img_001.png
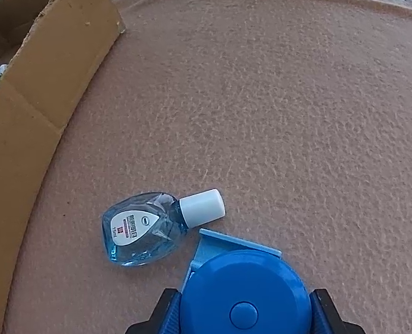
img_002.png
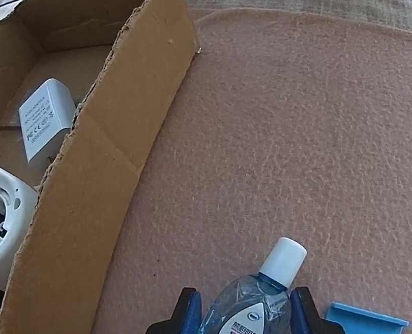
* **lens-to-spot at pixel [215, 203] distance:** 151 millimetres
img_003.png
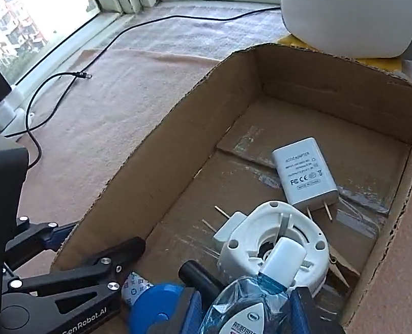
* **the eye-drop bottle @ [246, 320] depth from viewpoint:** 106 millimetres
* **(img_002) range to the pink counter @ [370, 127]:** 150 millimetres
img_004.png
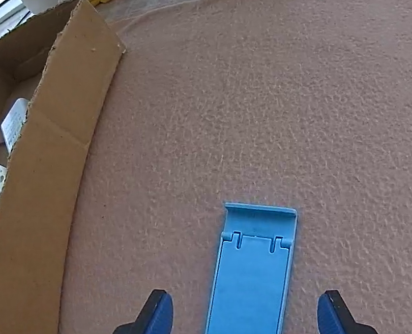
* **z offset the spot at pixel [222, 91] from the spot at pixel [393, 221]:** 65 millimetres
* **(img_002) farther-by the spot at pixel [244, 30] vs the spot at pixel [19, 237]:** 88 millimetres
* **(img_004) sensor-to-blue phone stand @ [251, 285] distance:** 140 millimetres
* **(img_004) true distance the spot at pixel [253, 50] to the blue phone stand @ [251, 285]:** 151 millimetres
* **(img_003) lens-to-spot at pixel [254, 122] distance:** 284 millimetres
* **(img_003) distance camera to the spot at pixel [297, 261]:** 130 millimetres
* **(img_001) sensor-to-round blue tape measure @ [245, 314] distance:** 100 millimetres
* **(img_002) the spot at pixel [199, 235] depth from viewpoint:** 146 millimetres
